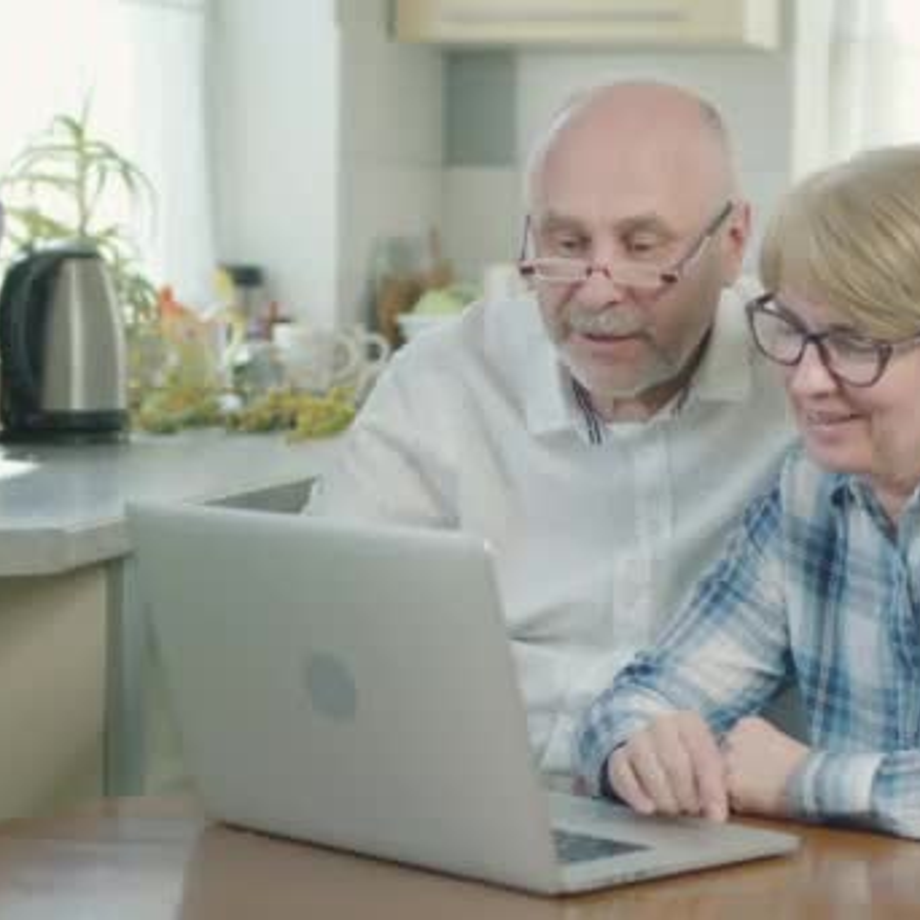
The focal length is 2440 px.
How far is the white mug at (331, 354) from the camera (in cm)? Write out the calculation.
Opposite edges: (272, 343), (390, 352)
Real span ≈ 17.7 cm
Span in the image = √((390 − 272)² + (352 − 343)²) = 118 px
Depth = focal length × real span / span in the image = 2440 × 17.7 / 118 = 366.0 cm
